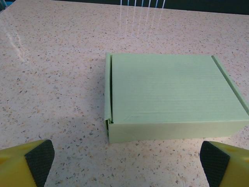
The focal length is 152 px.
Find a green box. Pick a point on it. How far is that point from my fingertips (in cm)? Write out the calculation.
Where the fingertips would meet: pixel (126, 148), depth ≈ 9.3 cm
Green box: pixel (175, 98), depth ≈ 16.0 cm
Forward = object depth - fingertip depth = 16.0 - 9.3 = 6.7 cm
Right of the fingertips ≈ 5.3 cm
Down from the fingertips ≈ -2.9 cm
Distance = √(forward² + right² + down²) = √(6.7² + 5.3² + (-2.9)²) = 9.0 cm
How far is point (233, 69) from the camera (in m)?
0.260
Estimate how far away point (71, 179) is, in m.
0.142
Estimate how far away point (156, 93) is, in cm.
16.2
